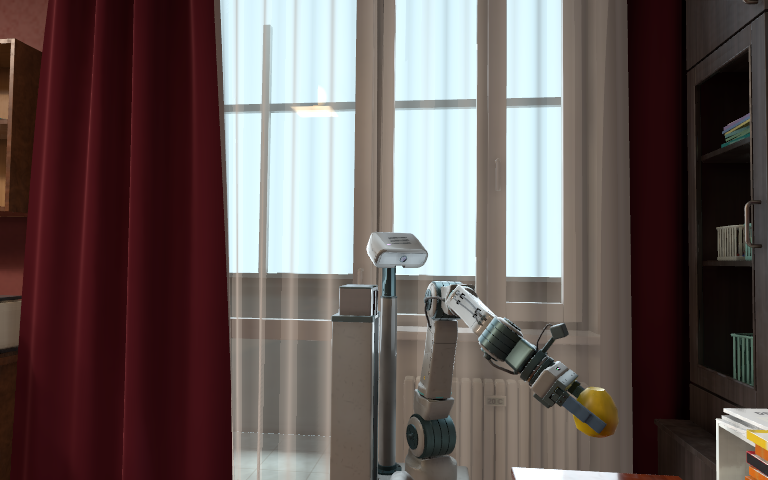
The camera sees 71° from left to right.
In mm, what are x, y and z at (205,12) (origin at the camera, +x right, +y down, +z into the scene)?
(-618, -788, 1864)

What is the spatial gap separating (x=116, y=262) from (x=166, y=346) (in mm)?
355

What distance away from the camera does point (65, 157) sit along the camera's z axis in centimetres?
191.1

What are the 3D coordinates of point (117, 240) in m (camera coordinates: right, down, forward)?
(-0.952, 0.002, 1.922)

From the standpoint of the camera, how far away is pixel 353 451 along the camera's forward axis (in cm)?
141.7

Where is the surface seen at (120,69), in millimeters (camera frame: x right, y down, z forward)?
(-948, -614, 1937)

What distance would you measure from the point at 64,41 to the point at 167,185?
2.075ft

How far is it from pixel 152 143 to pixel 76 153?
0.32m

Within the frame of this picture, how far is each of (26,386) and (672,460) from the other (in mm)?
2169

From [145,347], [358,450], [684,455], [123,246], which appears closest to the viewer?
[358,450]

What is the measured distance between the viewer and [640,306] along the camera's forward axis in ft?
6.05

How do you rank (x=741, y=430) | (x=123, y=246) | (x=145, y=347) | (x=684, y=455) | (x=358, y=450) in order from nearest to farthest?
1. (x=741, y=430)
2. (x=358, y=450)
3. (x=684, y=455)
4. (x=145, y=347)
5. (x=123, y=246)

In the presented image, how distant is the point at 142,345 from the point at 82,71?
1.01 meters

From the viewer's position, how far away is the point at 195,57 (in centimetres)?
188.0

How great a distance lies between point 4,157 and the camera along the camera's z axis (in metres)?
2.22

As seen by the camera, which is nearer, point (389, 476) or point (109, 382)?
point (389, 476)

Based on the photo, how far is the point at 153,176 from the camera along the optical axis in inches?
72.81

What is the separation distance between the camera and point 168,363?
6.131 ft

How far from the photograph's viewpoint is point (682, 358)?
183.2cm

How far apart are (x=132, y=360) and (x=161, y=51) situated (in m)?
1.07

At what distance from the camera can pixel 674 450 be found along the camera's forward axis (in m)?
1.60

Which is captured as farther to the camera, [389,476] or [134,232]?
[134,232]

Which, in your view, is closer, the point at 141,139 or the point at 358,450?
the point at 358,450
